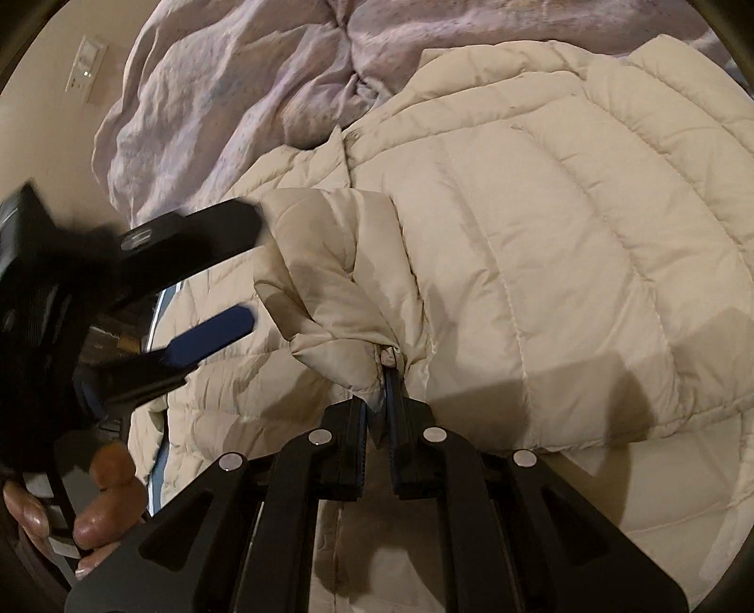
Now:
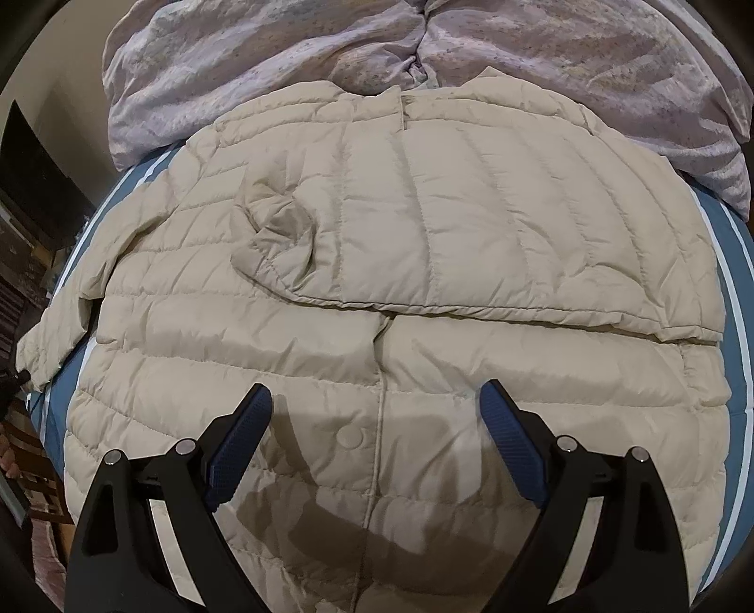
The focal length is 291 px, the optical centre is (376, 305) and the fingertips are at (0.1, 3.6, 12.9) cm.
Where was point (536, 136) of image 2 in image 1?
[506, 114]
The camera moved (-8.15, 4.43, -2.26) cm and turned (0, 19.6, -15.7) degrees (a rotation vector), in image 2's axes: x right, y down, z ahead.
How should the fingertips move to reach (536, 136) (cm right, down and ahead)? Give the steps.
Match in image 1: (506, 114)
Lens distortion: too large to triangulate
Estimated depth ≈ 17.4 cm
Right of the camera ≈ 12.6 cm
Down from the camera ≈ -13.3 cm
Offset = (right, down, depth) - fingertips = (12.6, -13.3, 17.4) - (0.1, 3.6, 12.9) = (12.5, -16.9, 4.5) cm
Would closing now pinch that exact spot? no
